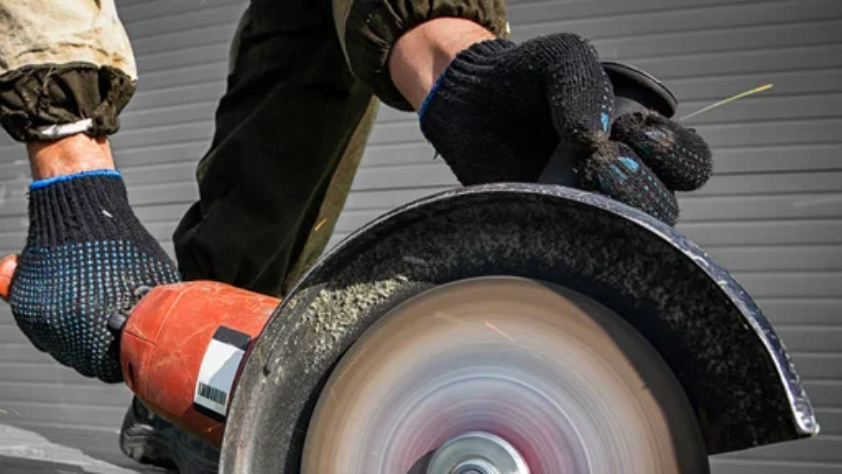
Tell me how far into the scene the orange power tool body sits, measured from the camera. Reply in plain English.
The camera's distance to the orange power tool body comes out to 0.888 m.
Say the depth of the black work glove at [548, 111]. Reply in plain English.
Measured from the camera, the black work glove at [548, 111] is 0.812 m away.
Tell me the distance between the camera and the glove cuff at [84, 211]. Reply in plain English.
The camera sees the glove cuff at [84, 211] at a depth of 0.947 m.
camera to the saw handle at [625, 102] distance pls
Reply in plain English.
Seen from the camera, the saw handle at [625, 102] lies at a depth of 0.792 m.
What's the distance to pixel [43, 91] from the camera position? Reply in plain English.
The distance from the camera to pixel [43, 91] is 0.941 m.
